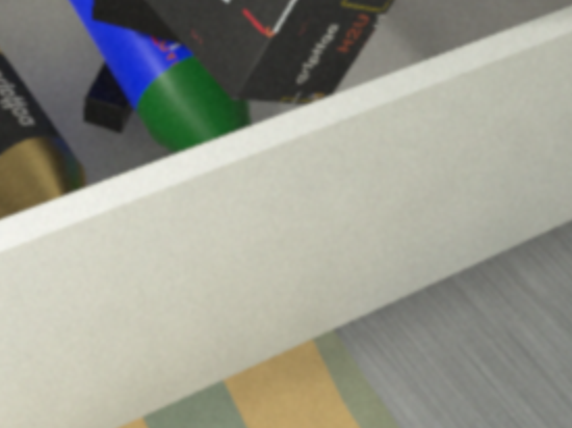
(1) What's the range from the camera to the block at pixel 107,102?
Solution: 63.8 cm
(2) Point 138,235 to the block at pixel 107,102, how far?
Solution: 22.2 cm
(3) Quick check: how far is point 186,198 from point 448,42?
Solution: 33.5 cm
